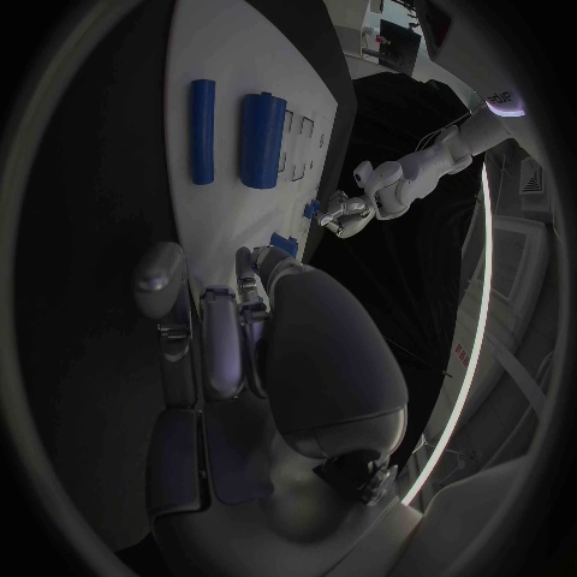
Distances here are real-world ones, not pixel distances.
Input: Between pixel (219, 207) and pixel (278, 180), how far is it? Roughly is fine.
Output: About 99 millimetres.
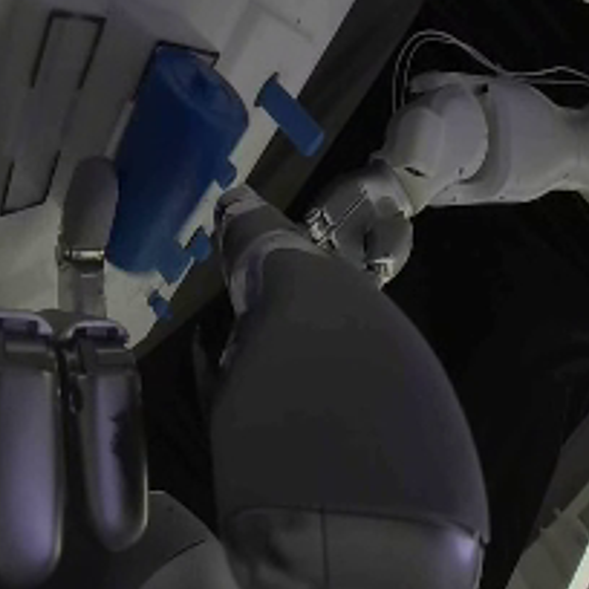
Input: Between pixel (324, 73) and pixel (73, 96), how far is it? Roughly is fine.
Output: About 310 millimetres.
